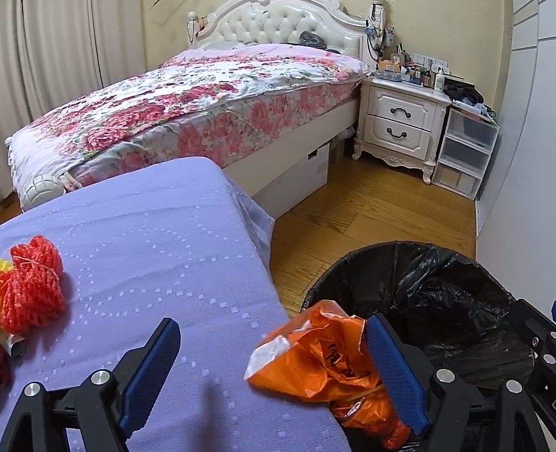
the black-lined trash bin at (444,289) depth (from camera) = 0.27 m
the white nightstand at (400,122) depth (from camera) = 1.39 m
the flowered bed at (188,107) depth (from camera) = 0.61 m
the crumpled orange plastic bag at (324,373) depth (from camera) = 0.11 m
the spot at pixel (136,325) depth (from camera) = 0.14 m
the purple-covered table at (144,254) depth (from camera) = 0.19 m
